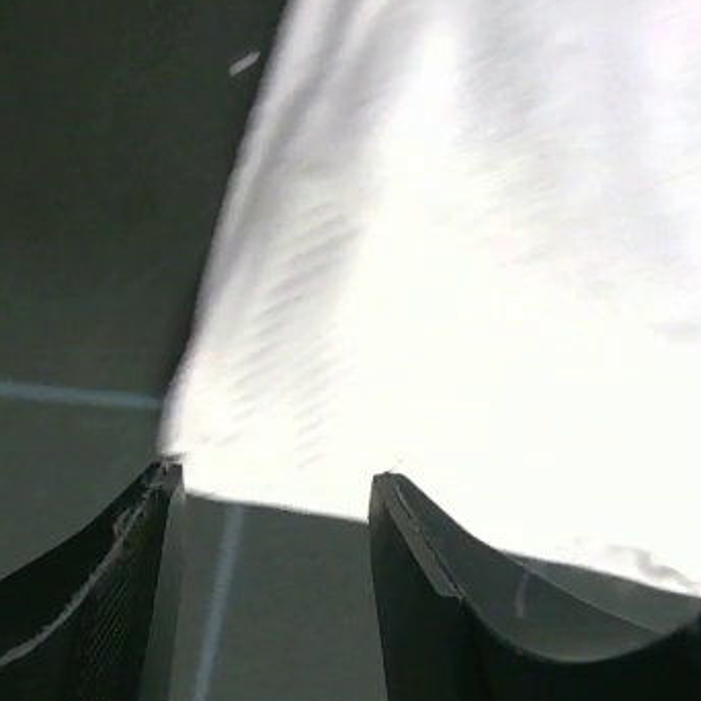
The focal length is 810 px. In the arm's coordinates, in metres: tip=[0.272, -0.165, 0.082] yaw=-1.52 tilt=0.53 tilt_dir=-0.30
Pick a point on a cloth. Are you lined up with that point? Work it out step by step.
Cloth: pixel (583, 251)
Going straight down, the gripper lands at: (225, 357)
Error right in the image ~ 0.099 m
Error up in the image ~ 0.025 m
Image right, in the arm's axes = (cos(yaw), sin(yaw)) = (cos(-1.52), sin(-1.52)) = (0.051, -0.999)
Image up, in the arm's axes = (-sin(yaw), cos(yaw)) = (0.999, 0.051)
Move = error right * image right + error up * image up = 0.099 * (0.051, -0.999) + 0.025 * (0.999, 0.051) = (0.030, -0.098) m
Goal = tip + move = (0.272, -0.165) + (0.030, -0.098) = (0.302, -0.263) m
Length of the move = sqrt(0.030**2 + (-0.098)**2) = 0.102 m
Lined up (within 0.02 m)? 0.102 >= 0.02, so no
